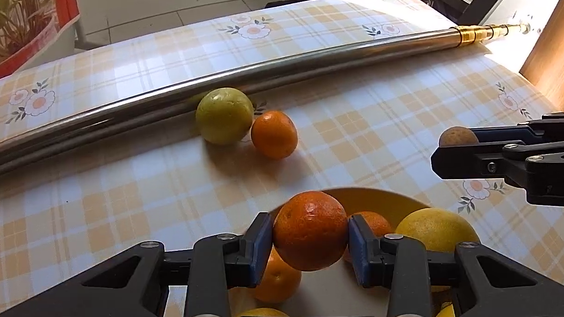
- With y measured downward from the top of the image, whose center has the lower y number, the small orange at pixel 280,282 or the green fruit at pixel 226,109? Answer in JSON.
- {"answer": "the green fruit"}
- If the camera may only move in a straight line, which of the small orange at pixel 280,282 or the green fruit at pixel 226,109 is the shorter trip to bump? Answer in JSON.
- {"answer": "the small orange"}
- To touch the small orange at pixel 280,282, would the camera have to travel farther than the green fruit at pixel 226,109 is from it? Answer in JSON.
- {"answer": "no"}
